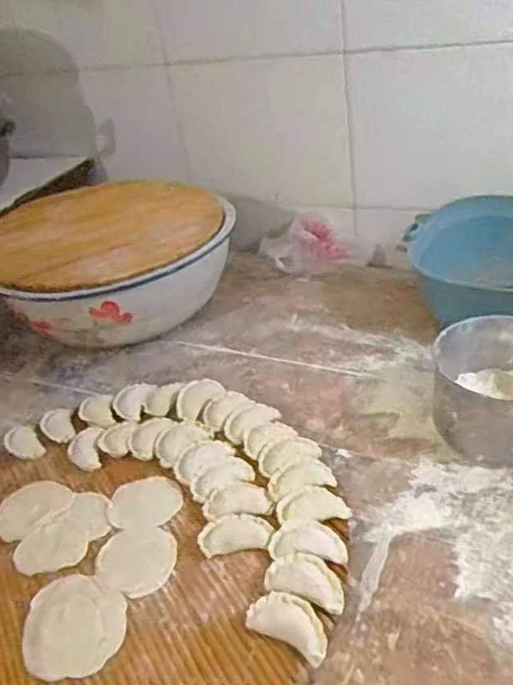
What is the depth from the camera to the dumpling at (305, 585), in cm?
54.1
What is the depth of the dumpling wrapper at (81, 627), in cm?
54.0
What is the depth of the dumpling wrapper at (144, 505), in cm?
64.6
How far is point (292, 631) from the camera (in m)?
0.508
